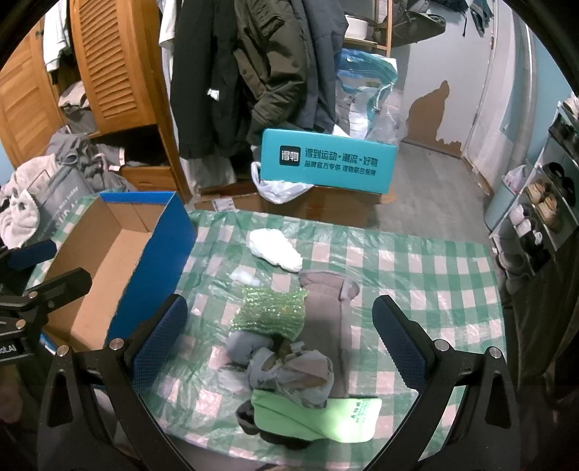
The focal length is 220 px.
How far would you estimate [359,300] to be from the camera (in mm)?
333

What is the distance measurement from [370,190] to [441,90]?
4.312 feet

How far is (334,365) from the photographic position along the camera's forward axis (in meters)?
0.247

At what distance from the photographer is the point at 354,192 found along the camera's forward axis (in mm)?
591

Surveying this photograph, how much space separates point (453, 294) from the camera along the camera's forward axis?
1.018 feet

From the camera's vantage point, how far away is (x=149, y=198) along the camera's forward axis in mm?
343

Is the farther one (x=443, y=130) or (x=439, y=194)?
(x=443, y=130)

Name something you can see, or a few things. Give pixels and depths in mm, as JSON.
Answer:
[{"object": "worktop", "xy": [434, 261], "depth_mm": 350}, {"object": "long grey-brown sock", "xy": [331, 319], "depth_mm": 274}, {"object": "teal box", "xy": [328, 163], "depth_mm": 533}, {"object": "small white scrap", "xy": [244, 277], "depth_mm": 338}, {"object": "white crumpled cloth", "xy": [275, 250], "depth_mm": 347}, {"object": "light green sock", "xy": [318, 420], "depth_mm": 196}]

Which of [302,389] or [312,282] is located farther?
[312,282]

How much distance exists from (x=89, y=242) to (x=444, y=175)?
176.4 centimetres

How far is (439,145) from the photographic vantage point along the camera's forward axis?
4.355 feet

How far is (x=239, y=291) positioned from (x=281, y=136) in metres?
0.380

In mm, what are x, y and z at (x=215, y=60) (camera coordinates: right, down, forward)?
(-179, -479, 461)

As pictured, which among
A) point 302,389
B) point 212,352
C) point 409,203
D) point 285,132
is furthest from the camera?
point 409,203

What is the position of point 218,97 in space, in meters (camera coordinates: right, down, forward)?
(-0.176, -0.390, 0.534)

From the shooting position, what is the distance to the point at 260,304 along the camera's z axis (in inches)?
11.64

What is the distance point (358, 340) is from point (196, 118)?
0.661m

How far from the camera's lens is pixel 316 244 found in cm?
38.8
